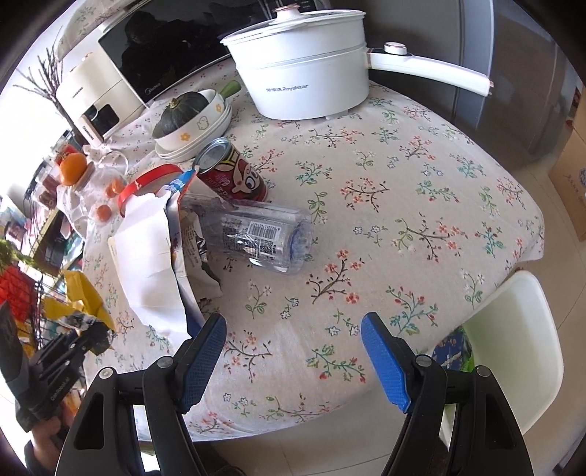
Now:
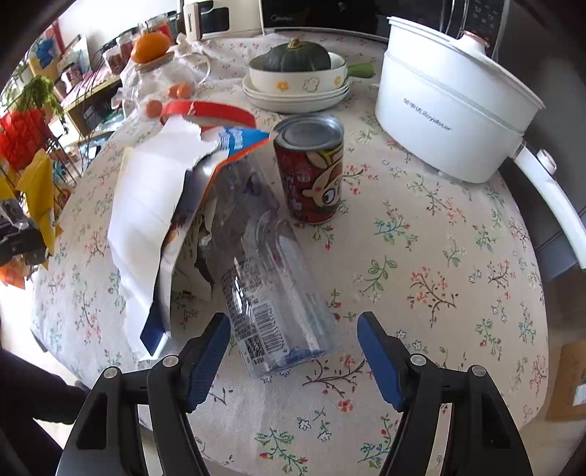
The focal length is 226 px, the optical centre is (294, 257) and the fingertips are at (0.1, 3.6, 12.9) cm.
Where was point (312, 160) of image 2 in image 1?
[221, 169]
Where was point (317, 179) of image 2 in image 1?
[233, 177]
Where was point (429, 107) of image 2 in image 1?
[283, 83]
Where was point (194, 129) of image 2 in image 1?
[149, 196]
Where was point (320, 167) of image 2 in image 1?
[229, 170]
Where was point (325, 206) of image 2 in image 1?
[253, 190]
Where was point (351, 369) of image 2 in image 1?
[337, 272]
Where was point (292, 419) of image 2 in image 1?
[322, 332]
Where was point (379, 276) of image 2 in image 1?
[319, 206]
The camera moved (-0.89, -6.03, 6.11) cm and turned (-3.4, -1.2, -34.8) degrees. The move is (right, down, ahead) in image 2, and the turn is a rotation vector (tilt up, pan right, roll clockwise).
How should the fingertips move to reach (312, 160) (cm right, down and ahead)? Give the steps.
In image 1: (221, 169)
Lens distortion: too large to triangulate
Estimated depth ~ 13.8 cm
Right of the camera ~ 1.1 cm
Down from the camera ~ -6.4 cm
Offset = (right, down, depth) - fingertips = (1.1, -6.4, 13.8) - (0.1, 3.6, 12.9) = (1.0, -10.0, 0.9) cm
Between the fingers? no
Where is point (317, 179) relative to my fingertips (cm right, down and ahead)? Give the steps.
In image 1: (233, 177)
Lens distortion: too large to triangulate
Estimated depth ~ 15.3 cm
Right of the camera ~ 1.6 cm
Down from the camera ~ -5.6 cm
Offset = (right, down, depth) - fingertips = (1.6, -5.6, 15.3) - (0.1, 3.6, 12.9) = (1.5, -9.2, 2.4) cm
Between the fingers? no
